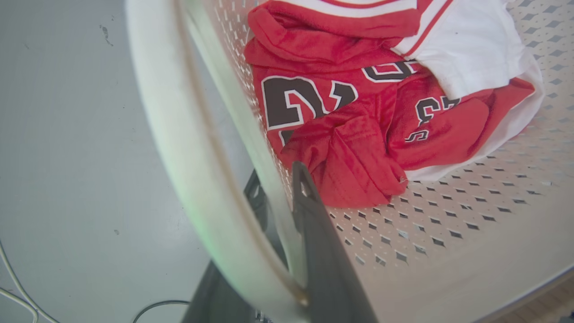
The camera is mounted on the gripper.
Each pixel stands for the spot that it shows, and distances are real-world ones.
The spot at (389, 226) and the spot at (298, 55) are 15.6 centimeters apart.
distance from the spot at (439, 26) to the spot at (384, 95) is roughly 7.4 centimeters
Seen from the camera, the spot at (298, 55) lies at a depth of 18.5 centimeters.
Relative to the camera, the spot at (384, 95) sits at a depth of 20.1 centimeters.
Comparing how far the spot at (389, 226) and the spot at (321, 166) are from the camera, the farther is the spot at (321, 166).
